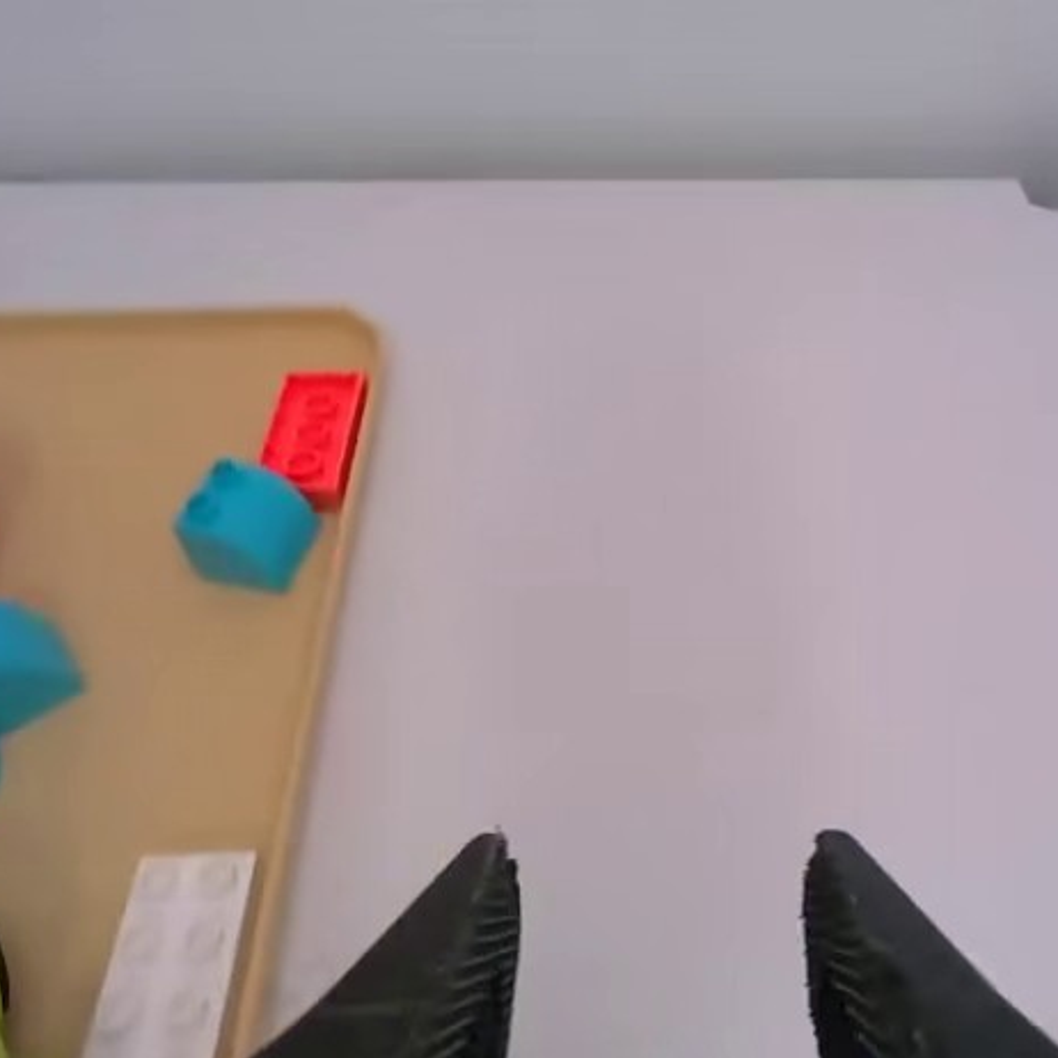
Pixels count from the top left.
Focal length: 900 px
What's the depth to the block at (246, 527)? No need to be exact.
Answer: Its depth is about 29 centimeters.
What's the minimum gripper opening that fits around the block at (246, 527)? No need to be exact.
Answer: I'd say 4 centimeters.
